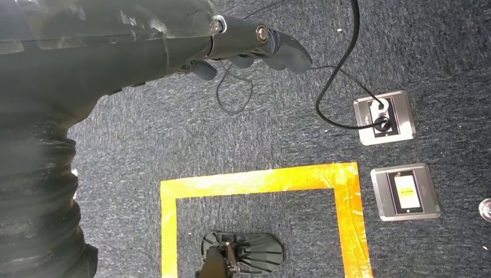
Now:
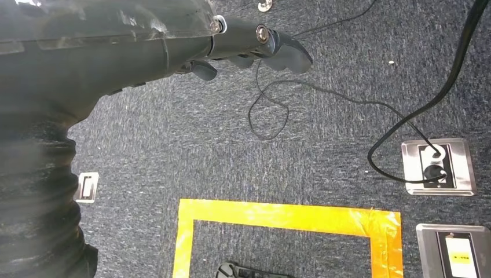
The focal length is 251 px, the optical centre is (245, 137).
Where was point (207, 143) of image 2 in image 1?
[181, 125]
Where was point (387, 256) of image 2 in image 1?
[348, 202]
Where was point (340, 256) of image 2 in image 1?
[309, 209]
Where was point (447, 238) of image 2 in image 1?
[396, 177]
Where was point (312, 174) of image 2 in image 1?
[279, 139]
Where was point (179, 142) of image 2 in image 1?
[154, 128]
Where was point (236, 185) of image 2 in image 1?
[212, 160]
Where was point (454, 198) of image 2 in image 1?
[399, 143]
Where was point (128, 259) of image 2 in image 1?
[117, 246]
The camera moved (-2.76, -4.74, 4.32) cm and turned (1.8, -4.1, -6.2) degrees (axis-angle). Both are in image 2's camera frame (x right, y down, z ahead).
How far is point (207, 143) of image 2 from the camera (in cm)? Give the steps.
In image 1: (181, 125)
Lens distortion: small
With the camera's turn undone = (181, 125) rotated by (-1.8, 4.1, 6.2) degrees = (201, 127)
Parallax in y = 127 − 143 = -16 px
Pixels from centre = 127 − 137 = -10 px
Depth = (focal length × move down − pixels from centre × move ahead) ÷ parallax = (251 × (-4.74) − (-10) × 4.32) ÷ (-16) = (-1189.74 − (-43.2)) ÷ (-16) = -1146.54 ÷ (-16) = 71.7 cm
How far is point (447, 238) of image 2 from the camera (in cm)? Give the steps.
In image 1: (396, 177)
Lens distortion: small
With the camera's turn undone = (396, 177) rotated by (-1.8, 4.1, 6.2) degrees = (417, 205)
Parallax in y = 205 − 238 = -33 px
Pixels from centre = 205 − 137 = 68 px
Depth = (focal length × move down − pixels from centre × move ahead) ÷ parallax = (251 × (-4.74) − 68 × 4.32) ÷ (-33) = (-1189.74 − 293.76) ÷ (-33) = -1483.5 ÷ (-33) = 45.0 cm
